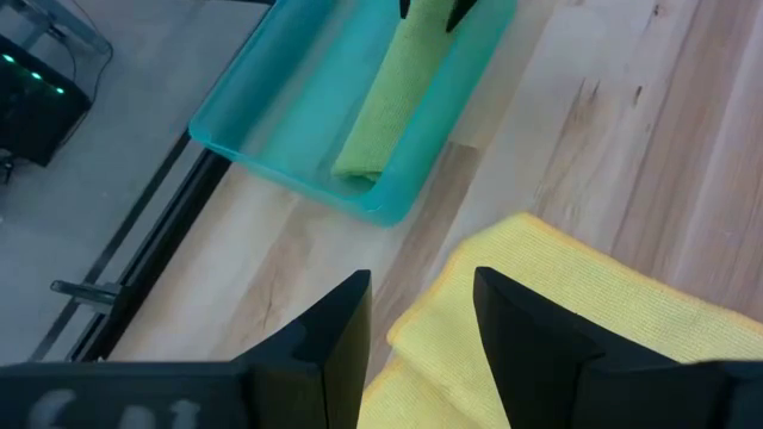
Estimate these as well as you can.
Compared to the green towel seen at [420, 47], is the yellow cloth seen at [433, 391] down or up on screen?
down
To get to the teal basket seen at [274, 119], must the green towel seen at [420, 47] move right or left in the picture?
left
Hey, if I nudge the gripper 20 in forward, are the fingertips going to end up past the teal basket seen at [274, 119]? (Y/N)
Y.
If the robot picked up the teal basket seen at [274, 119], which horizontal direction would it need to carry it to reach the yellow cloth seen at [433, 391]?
right
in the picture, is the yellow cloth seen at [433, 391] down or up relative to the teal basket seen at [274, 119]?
down
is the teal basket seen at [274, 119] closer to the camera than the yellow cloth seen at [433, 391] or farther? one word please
farther
